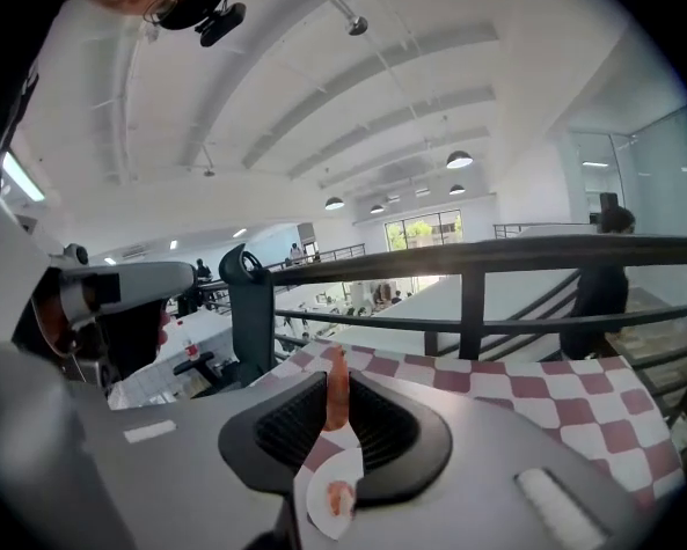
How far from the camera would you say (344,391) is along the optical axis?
94mm

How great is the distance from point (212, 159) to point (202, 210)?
44.29 inches

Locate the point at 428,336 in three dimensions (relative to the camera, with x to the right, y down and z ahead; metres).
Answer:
(0.926, 0.662, 1.743)

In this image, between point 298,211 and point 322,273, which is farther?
point 298,211

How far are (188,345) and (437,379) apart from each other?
3.535ft

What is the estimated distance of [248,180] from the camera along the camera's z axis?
3801 mm

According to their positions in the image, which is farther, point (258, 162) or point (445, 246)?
point (258, 162)

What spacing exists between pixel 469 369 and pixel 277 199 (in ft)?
16.782

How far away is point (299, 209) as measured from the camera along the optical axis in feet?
16.108

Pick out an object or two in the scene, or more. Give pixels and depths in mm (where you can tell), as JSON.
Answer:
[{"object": "orange shrimp", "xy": [335, 383], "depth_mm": 96}, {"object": "plate", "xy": [319, 477]}]

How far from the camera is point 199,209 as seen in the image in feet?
10.120

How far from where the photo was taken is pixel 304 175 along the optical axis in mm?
4639

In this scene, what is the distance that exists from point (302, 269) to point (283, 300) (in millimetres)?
4400

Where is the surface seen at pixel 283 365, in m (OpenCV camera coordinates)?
(-0.193, 0.290, 0.504)

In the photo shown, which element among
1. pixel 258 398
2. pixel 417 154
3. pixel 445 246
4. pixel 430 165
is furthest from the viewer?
pixel 430 165

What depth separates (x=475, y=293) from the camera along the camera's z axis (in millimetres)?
381

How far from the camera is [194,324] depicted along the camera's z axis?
1.101 metres

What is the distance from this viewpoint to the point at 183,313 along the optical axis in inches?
63.52
